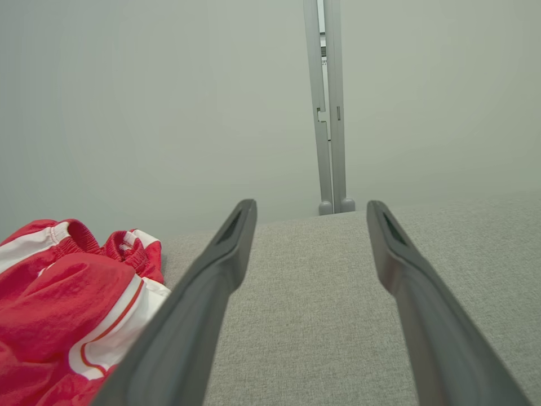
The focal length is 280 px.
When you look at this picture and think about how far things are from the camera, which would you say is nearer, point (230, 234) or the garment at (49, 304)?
point (230, 234)
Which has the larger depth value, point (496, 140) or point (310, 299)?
point (496, 140)
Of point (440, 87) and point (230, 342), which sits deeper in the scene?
point (440, 87)
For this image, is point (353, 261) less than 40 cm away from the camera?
yes
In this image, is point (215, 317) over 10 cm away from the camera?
no
